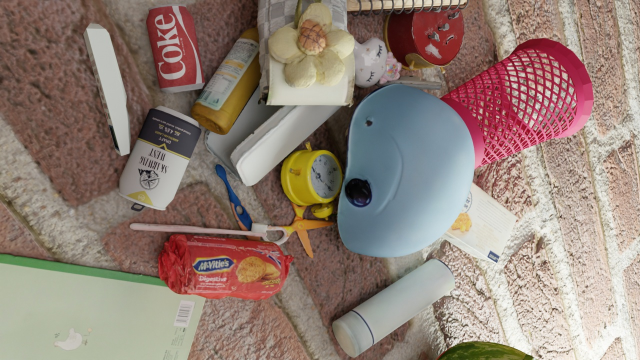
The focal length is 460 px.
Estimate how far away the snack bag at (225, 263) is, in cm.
61.0
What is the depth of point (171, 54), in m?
0.519
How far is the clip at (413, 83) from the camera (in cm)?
74.2
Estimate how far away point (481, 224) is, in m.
0.824
